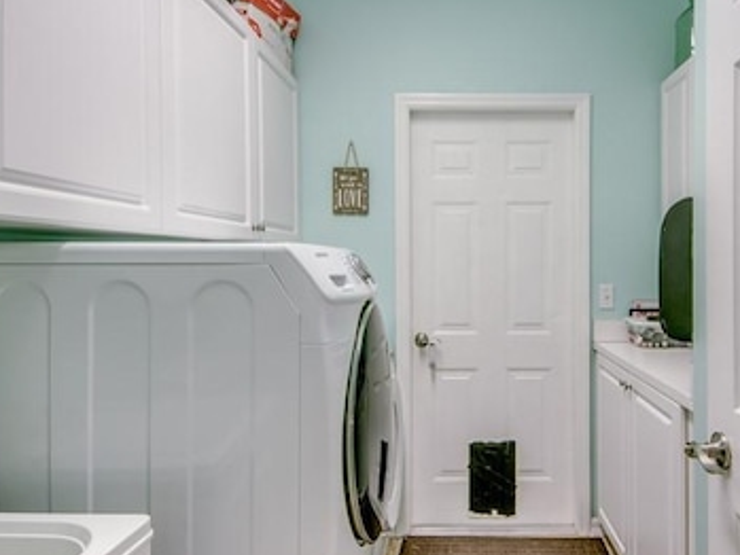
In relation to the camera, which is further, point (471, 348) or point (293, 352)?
point (471, 348)

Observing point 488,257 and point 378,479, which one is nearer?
point 378,479

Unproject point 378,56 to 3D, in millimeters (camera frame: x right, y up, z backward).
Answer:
(57, 1058, -2573)

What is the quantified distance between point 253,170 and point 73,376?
3.51 ft

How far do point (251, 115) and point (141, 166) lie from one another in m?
0.77

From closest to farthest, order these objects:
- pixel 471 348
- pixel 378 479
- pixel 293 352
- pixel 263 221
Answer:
pixel 293 352, pixel 378 479, pixel 263 221, pixel 471 348

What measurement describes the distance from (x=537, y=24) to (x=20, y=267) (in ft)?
7.36

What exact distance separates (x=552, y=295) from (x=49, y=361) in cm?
199

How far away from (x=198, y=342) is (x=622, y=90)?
2.20m

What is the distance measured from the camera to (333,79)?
2617 millimetres

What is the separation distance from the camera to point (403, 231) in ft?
8.46

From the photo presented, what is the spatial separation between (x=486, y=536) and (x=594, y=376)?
913mm

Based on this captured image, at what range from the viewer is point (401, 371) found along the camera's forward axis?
2.59m

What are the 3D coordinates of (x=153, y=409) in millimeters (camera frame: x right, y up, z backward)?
(-442, -278, -1250)

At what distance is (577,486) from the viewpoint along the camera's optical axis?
8.10ft

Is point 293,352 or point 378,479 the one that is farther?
point 378,479

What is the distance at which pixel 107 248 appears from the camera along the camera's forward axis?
1.27 m

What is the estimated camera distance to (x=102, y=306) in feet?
4.15

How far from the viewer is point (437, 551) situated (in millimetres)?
2438

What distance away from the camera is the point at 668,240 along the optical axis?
197 centimetres

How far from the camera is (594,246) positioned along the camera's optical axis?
2.45 meters

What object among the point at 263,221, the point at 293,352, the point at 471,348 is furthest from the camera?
the point at 471,348

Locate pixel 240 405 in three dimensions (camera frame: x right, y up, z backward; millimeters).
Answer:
(-259, -268, -1213)
